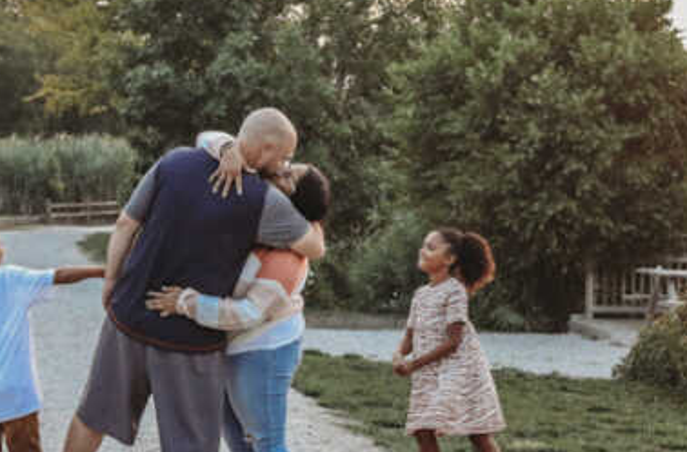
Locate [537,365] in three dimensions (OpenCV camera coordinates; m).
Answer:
(1.97, 1.43, 14.89)

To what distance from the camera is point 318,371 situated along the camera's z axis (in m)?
13.4

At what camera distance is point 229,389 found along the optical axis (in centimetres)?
589

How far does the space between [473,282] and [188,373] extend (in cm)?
167

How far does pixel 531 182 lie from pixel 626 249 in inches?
62.3

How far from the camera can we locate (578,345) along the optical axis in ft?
55.6

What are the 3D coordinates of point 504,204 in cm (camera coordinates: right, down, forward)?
(204, -27, 1862)

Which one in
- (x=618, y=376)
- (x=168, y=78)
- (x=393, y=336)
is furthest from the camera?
(x=168, y=78)

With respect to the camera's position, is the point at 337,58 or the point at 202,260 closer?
the point at 202,260

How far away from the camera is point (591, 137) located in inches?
712

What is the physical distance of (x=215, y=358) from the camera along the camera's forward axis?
5.76 meters

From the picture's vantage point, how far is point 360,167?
2443cm

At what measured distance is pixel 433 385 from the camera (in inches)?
268

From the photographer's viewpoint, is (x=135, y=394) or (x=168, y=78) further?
(x=168, y=78)

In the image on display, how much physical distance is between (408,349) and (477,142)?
39.9ft

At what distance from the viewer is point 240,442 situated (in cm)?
626

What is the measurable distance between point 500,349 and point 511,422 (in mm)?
5767

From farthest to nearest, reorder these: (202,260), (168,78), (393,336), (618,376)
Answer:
(168,78), (393,336), (618,376), (202,260)

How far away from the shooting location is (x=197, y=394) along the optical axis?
18.8 ft

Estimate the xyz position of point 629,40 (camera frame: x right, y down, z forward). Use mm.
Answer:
(3557, -2300, 18377)

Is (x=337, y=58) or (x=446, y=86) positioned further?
(x=337, y=58)

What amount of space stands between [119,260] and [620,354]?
11.0 m

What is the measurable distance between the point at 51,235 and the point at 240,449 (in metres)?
35.8
